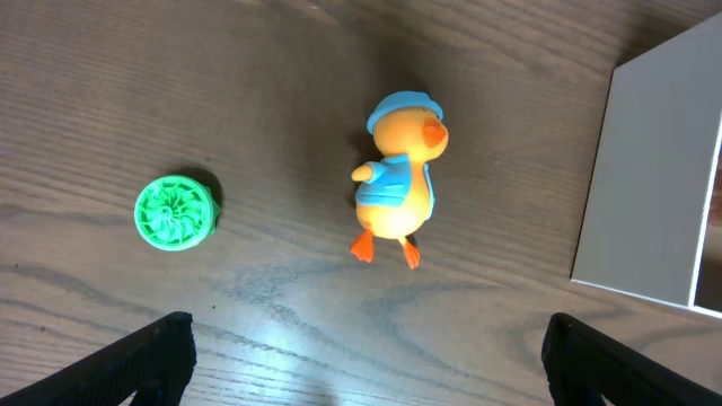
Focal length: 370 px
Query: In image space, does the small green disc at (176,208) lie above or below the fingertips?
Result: The small green disc at (176,208) appears above the fingertips in the photo.
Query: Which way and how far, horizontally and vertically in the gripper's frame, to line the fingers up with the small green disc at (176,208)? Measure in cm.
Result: To center the small green disc at (176,208) on the tool axis, the gripper moves 12.7 centimeters to the left and 4.0 centimeters down.
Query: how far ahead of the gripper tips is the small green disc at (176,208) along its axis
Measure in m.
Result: The small green disc at (176,208) is 0.152 meters ahead.
